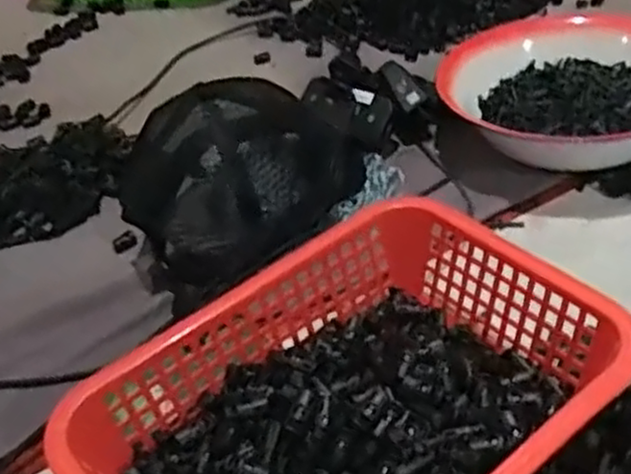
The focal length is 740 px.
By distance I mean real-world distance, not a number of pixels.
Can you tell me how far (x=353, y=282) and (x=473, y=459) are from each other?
0.170 m

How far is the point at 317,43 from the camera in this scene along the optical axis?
36.28 inches

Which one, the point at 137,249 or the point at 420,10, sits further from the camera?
the point at 420,10

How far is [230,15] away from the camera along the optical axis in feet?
3.268

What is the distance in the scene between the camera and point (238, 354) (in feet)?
1.597

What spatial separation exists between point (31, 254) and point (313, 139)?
0.855ft

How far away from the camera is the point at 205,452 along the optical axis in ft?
1.472

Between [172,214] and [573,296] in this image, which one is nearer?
[573,296]

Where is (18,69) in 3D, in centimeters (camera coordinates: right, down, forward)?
(-35.6, -20.0, 93.0)

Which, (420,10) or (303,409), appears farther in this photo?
(420,10)

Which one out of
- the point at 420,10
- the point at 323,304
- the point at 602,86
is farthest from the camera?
the point at 420,10

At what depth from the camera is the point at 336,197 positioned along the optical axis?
63.6 cm

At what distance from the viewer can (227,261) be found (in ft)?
1.894

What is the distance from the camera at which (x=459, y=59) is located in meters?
0.711

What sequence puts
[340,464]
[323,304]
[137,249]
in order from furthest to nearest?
[137,249], [323,304], [340,464]

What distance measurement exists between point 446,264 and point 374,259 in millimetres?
52

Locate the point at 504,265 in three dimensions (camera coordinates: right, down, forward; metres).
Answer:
(0.125, 0.019, 0.483)

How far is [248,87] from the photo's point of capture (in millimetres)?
654

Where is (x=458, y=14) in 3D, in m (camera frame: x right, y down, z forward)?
(0.173, -0.267, 0.905)

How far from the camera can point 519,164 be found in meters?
0.680

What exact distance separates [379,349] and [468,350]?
0.060m

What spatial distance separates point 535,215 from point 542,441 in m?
0.302

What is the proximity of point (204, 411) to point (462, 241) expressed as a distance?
20.8 centimetres
